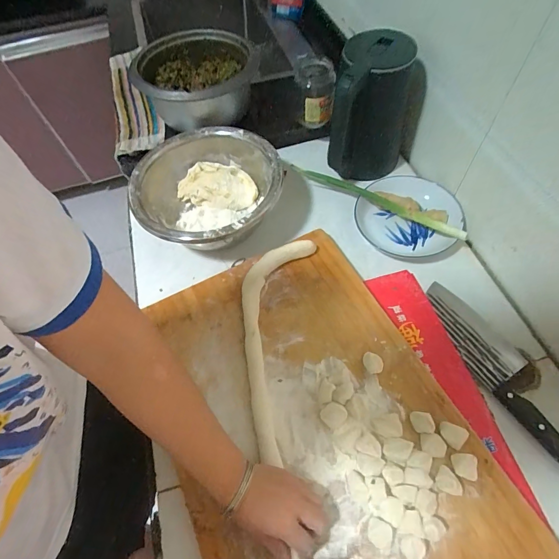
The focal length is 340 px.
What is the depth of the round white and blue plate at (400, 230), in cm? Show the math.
Endpoints: (353, 216), (464, 216)
True span ≈ 20.4 cm
Span in pixels = 464 − 353 = 111 px
Depth = focal length × true span / span in pixels = 340 × 20.4 / 111 = 62.5 cm
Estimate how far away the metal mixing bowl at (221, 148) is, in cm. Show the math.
Endpoints: (128, 186), (282, 186)
True span ≈ 29.3 cm
Span in pixels = 282 − 128 = 154 px
Depth = focal length × true span / span in pixels = 340 × 29.3 / 154 = 64.7 cm
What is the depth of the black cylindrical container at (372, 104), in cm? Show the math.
Endpoints: (383, 28), (358, 180)
True span ≈ 29.2 cm
Span in pixels = √((383 − 358)² + (180 − 28)²) = 154 px
Depth = focal length × true span / span in pixels = 340 × 29.2 / 154 = 64.5 cm
